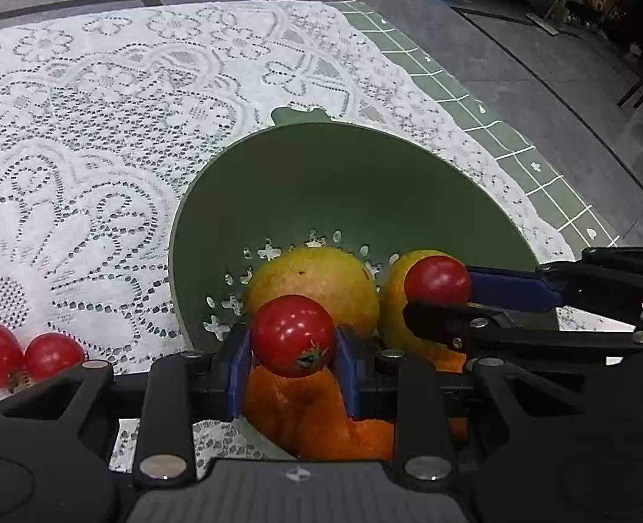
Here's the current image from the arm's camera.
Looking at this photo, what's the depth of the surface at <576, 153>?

1.56 meters

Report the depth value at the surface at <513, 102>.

1.60 meters

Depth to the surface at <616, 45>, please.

3.54 meters

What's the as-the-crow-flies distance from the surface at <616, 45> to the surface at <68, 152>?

5.07 meters

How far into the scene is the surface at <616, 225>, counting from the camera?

1.38 meters

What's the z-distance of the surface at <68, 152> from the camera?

0.28 meters

